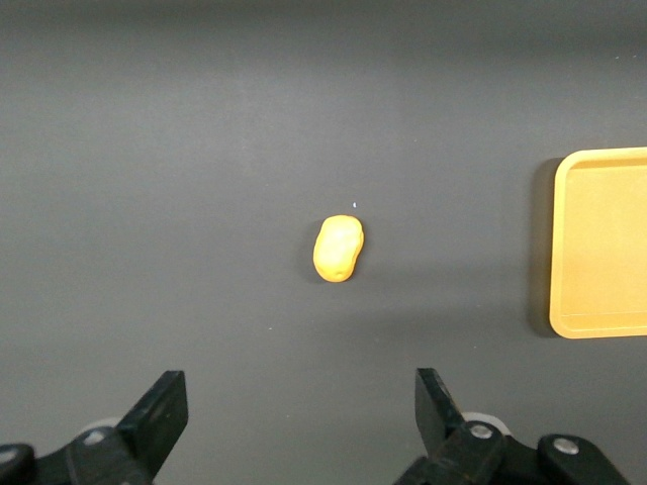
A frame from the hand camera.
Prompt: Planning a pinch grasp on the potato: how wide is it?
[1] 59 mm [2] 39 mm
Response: 1

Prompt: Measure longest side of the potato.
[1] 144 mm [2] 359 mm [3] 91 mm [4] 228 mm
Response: 3

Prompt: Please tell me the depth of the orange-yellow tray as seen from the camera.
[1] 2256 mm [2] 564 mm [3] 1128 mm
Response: 2

